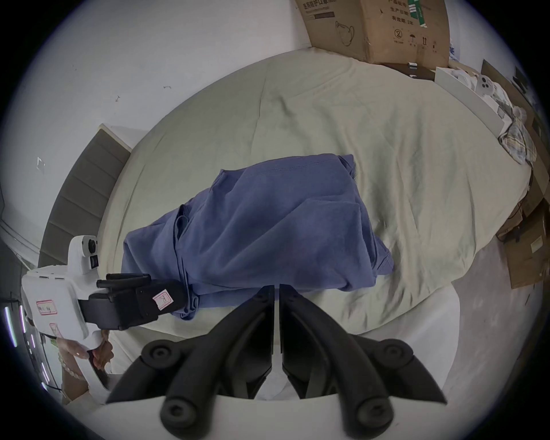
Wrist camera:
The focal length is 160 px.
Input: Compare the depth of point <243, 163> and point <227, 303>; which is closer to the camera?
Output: point <227, 303>
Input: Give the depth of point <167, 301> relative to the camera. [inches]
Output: 5.3 in
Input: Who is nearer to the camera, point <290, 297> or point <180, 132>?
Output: point <290, 297>
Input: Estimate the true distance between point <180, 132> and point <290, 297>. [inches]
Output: 24.2 in
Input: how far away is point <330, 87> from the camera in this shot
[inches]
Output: 11.1 in
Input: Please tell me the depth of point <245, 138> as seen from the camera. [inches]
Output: 11.2 in
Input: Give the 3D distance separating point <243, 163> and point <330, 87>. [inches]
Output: 11.1 in
